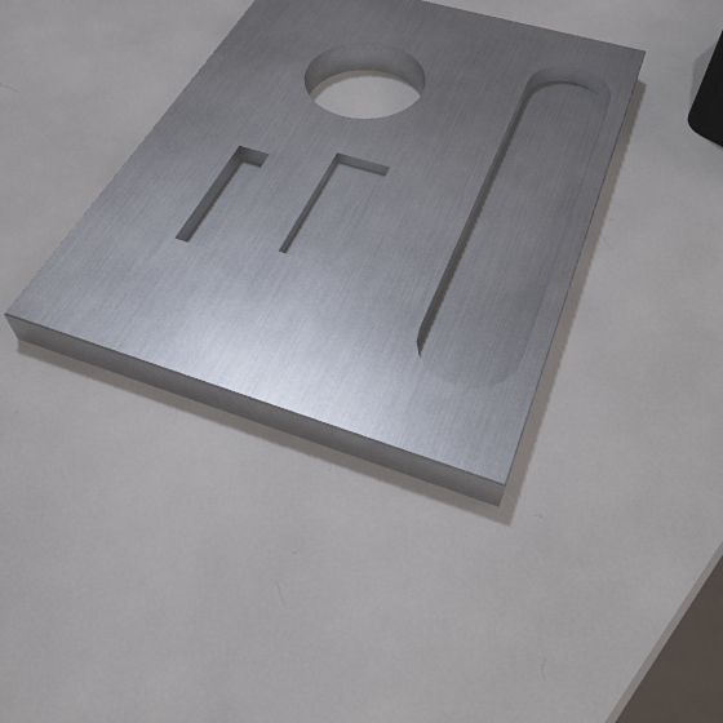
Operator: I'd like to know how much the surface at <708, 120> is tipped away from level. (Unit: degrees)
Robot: 90°
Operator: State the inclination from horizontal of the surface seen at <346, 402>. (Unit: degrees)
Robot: 0°
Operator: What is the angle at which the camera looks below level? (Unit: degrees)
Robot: 56°
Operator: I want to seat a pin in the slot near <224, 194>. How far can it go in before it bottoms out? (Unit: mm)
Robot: 6 mm
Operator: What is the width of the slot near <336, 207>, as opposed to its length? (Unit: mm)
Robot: 19 mm
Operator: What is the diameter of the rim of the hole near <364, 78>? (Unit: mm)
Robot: 45 mm
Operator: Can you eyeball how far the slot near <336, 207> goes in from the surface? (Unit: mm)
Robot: 4 mm
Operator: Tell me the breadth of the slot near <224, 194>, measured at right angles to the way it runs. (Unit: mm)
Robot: 12 mm
